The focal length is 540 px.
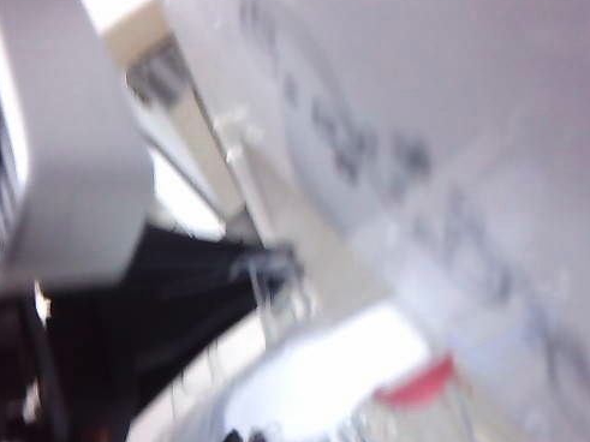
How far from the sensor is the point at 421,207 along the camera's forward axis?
80 millimetres

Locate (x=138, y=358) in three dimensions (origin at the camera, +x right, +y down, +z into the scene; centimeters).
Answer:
(-4.0, 3.5, 13.9)

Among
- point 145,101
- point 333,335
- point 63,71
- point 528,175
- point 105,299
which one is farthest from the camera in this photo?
point 145,101

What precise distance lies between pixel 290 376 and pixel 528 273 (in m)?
0.07

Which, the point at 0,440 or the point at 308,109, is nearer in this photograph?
the point at 308,109

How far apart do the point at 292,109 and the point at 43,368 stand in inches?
3.54

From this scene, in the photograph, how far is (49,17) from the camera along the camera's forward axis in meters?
0.08

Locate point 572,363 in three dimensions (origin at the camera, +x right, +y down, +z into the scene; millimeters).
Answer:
(36, 19, 72)

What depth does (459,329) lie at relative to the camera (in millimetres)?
96

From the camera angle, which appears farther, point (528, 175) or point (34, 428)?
point (34, 428)

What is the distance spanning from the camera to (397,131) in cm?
7.2

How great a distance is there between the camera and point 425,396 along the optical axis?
14.1 cm

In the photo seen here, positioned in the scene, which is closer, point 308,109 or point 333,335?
point 308,109

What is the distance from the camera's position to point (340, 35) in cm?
6.9

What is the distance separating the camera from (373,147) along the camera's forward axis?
8.1cm

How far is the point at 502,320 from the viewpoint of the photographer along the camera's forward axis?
80mm

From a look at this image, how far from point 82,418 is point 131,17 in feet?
0.64

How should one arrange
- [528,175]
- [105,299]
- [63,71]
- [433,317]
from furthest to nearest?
[105,299]
[433,317]
[63,71]
[528,175]

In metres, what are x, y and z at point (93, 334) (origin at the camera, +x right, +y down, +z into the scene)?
(-0.050, 0.028, 0.136)

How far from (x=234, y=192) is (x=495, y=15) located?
357 mm

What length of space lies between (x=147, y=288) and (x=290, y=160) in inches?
2.62

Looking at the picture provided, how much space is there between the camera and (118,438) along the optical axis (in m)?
0.14

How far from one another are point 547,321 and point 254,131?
0.257ft
